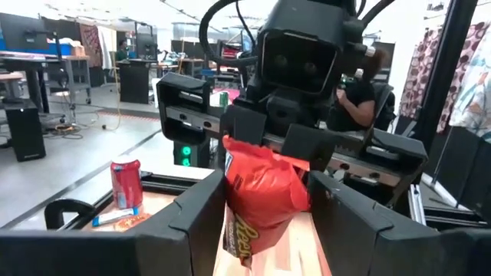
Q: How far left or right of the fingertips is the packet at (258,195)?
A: 0.6 cm to the left
